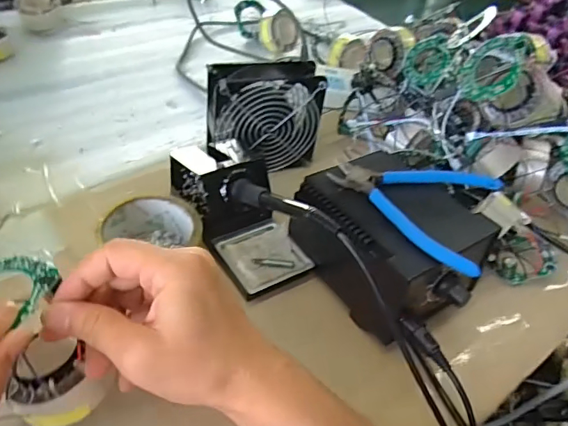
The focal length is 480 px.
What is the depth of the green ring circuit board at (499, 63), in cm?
44.6
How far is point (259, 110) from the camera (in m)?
0.49
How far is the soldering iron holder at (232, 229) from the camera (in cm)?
42.7
